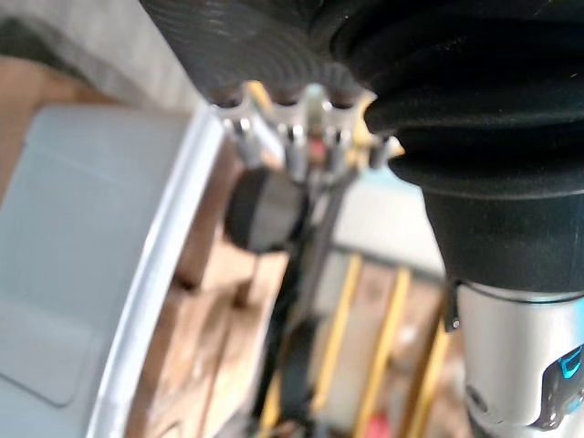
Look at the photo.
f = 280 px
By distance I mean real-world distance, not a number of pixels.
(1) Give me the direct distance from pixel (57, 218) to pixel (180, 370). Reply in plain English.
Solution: The vector from pixel (57, 218) to pixel (180, 370) has a length of 23.0 cm.
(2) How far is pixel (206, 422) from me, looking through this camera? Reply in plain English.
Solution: From where the picture was taken, pixel (206, 422) is about 44.3 cm away.
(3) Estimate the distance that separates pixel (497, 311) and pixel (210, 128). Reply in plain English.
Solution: The 3D distance between pixel (497, 311) and pixel (210, 128) comes to 26.9 cm.
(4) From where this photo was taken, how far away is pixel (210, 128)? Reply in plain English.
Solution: From the viewpoint of this photo, pixel (210, 128) is 27.1 cm away.
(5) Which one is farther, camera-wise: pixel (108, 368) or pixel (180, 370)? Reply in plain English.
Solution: Of pixel (108, 368) and pixel (180, 370), the one farther from the camera is pixel (180, 370).
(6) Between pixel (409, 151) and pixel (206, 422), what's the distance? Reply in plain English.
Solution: As the crow flies, pixel (409, 151) to pixel (206, 422) is 52.6 cm.
